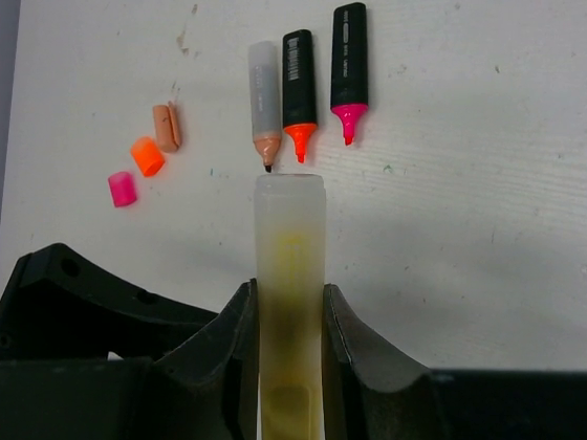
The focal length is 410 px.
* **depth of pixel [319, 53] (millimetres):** 313
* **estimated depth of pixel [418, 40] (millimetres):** 277
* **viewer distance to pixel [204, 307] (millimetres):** 368
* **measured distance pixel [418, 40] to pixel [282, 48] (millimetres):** 102
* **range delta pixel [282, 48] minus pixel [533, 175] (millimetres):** 75
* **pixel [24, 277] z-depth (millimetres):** 150
